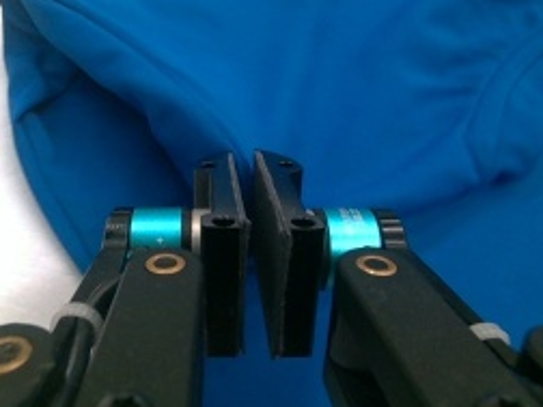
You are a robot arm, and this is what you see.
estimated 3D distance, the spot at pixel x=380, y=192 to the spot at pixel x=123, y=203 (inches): 2.9
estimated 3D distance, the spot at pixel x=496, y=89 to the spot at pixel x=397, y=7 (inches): 2.0
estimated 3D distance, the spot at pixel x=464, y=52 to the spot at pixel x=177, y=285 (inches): 6.4
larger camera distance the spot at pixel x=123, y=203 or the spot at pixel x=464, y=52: spot at pixel x=464, y=52
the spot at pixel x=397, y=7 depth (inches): 7.6
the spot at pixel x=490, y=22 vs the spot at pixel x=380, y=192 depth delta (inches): 2.3
